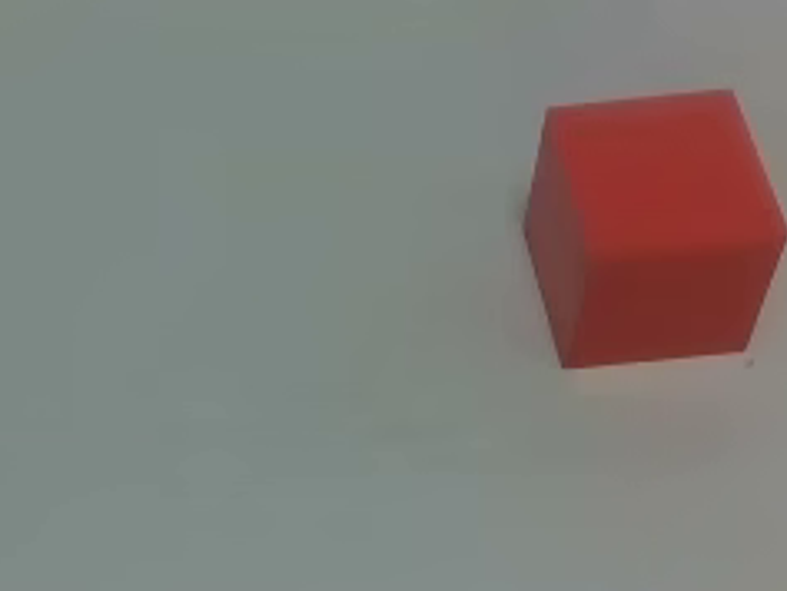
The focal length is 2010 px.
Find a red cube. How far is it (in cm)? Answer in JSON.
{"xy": [659, 230], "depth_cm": 38.4}
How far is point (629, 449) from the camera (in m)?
0.40
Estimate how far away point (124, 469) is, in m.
0.40
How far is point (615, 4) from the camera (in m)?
0.48
